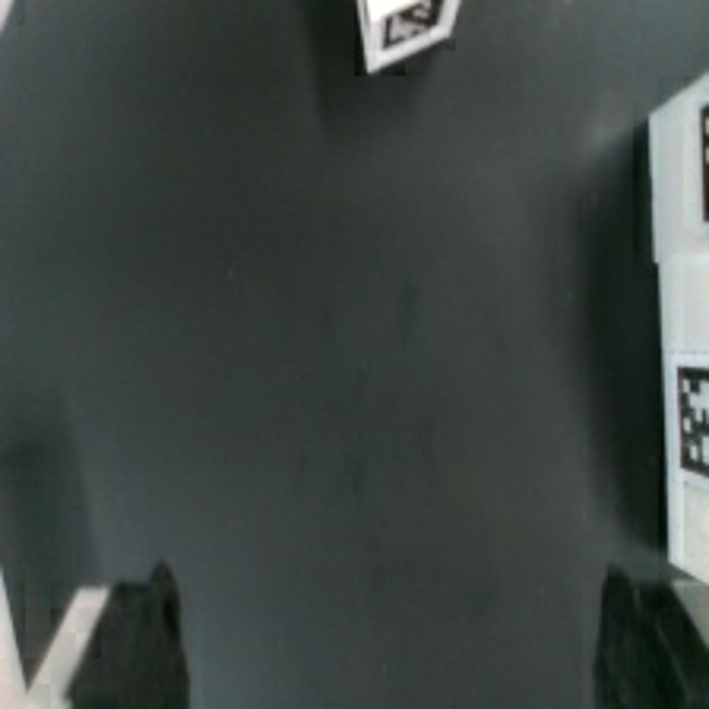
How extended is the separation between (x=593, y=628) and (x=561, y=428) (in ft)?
0.140

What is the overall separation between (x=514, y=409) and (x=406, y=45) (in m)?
0.083

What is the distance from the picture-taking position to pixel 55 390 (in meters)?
0.183

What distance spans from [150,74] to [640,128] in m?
0.177

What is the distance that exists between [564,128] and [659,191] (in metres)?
0.035

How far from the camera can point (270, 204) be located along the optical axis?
18.1 cm

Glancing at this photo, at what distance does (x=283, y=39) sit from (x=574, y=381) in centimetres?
12.6

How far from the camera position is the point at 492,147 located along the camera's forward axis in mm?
181

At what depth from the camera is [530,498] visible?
0.183 m

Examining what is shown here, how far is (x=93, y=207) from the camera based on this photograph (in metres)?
0.181

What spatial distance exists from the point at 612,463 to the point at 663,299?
37mm

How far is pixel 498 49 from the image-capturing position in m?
0.180

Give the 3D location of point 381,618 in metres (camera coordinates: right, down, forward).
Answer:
(0.008, 0.056, 0.184)

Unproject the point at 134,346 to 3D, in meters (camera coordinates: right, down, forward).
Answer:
(-0.082, 0.000, 0.182)

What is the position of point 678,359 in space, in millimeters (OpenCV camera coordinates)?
(110, 2, 173)

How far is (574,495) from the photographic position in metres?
0.183

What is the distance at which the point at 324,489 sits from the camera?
18.3 centimetres

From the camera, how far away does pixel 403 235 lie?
0.596 ft
